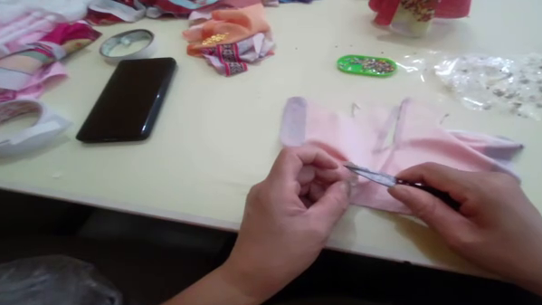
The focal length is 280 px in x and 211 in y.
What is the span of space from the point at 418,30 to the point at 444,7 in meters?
0.05

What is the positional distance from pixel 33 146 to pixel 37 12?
348 mm

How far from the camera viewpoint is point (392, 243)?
233mm

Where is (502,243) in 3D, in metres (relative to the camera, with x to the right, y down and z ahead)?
(0.141, 0.073, 0.161)

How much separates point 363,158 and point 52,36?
1.646 ft

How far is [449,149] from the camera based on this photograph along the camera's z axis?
0.836ft

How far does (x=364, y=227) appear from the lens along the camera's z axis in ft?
0.80

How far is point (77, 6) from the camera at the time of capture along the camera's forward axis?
1.610ft

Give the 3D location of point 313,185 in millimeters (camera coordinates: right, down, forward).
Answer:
(38, 37, 242)

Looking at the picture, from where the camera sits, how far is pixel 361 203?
0.26m

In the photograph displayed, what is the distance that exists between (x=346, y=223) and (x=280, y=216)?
8.3cm

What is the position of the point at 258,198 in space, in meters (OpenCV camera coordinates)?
(-0.006, 0.042, 0.206)

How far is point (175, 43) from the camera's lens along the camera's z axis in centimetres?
43.5

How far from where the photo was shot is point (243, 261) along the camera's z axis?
202 mm

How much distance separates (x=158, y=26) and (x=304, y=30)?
24.9 centimetres

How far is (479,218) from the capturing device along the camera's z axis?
16.6 cm

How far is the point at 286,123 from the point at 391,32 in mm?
266

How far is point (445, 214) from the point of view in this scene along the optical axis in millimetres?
182
